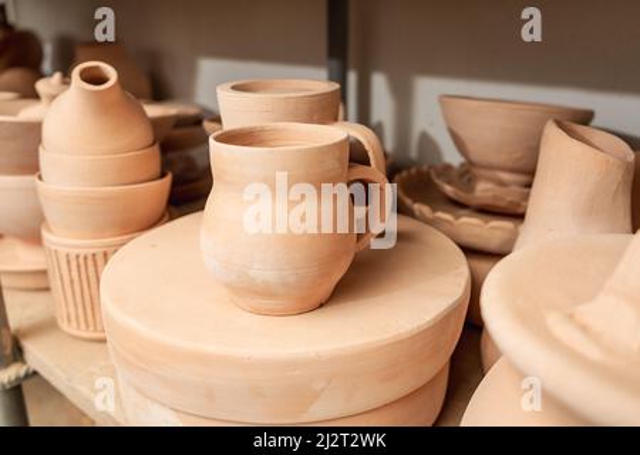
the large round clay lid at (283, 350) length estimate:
23.6 cm
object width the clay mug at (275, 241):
11.6 cm
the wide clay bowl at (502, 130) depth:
75.4 cm
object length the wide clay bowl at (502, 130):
11.9 cm
